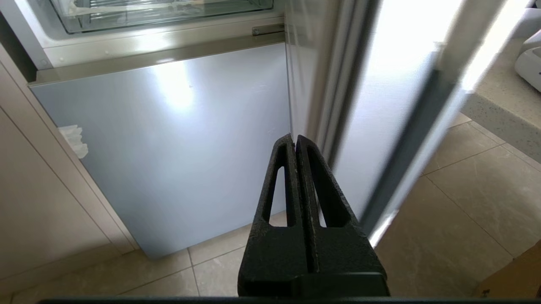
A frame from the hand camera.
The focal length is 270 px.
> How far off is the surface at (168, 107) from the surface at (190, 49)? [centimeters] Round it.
14 centimeters
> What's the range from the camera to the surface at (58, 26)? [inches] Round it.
21 inches
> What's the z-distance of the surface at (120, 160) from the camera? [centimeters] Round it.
69 centimeters
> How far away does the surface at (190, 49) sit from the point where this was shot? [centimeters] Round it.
62 centimeters
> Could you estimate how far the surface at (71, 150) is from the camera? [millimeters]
708 millimeters
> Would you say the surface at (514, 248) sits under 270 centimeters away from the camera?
yes
